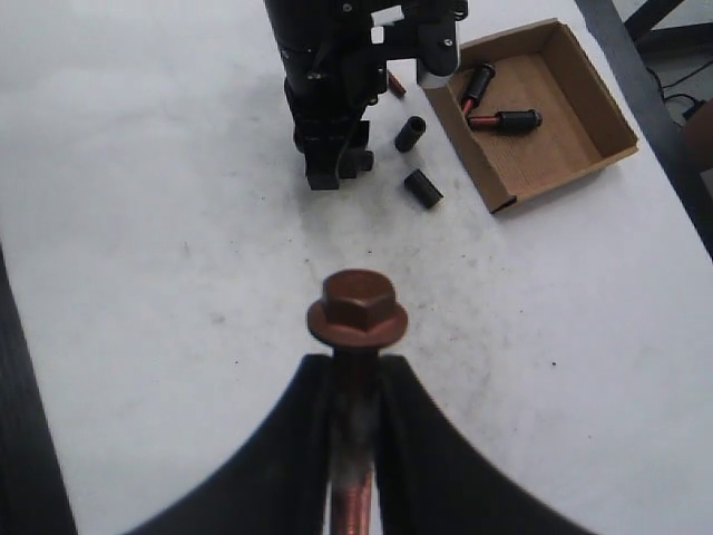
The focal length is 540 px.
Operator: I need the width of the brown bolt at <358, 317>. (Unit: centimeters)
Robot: About 1.9 cm.
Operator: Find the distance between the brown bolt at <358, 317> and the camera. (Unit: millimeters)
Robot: About 104 mm.
